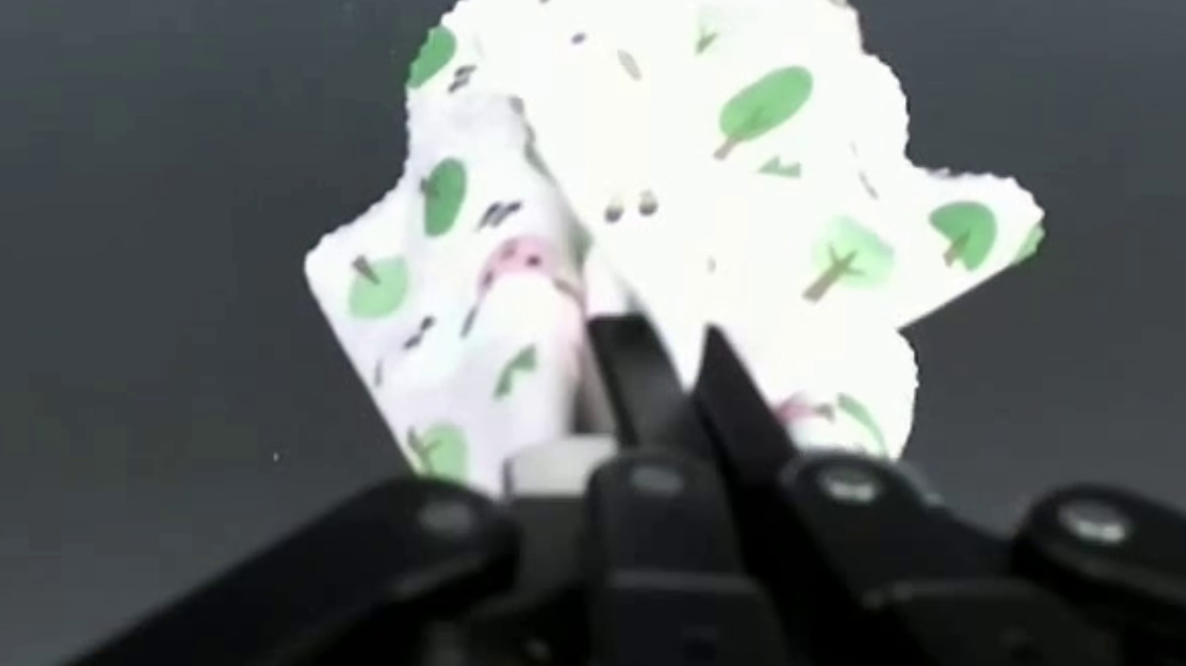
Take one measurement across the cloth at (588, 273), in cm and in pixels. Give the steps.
Real size ≈ 7.1 cm
Endpoints: (398, 435), (861, 43)
Apparent size = √((861 - 398)² + (435 - 43)²) = 607 px
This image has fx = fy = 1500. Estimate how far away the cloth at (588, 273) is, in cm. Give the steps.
Distance from the camera = focal length × real size / apparent size = 1500 × 7.1 / 607 = 17.5 cm
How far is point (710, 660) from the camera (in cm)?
9.6
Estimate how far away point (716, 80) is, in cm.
17.2
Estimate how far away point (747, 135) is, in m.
0.170
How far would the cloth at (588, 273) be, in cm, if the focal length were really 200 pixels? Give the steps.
Distance from the camera = focal length × real size / apparent size = 200 × 7.1 / 607 = 2.3 cm
